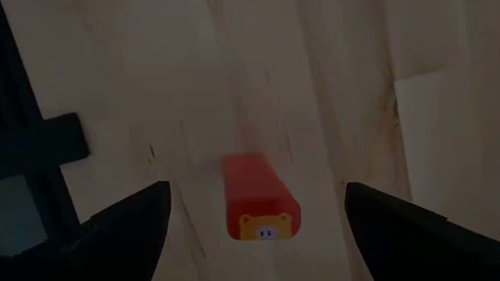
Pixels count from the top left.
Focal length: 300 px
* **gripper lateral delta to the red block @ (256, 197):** left 0.2 centimetres
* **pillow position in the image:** can't see any pillow
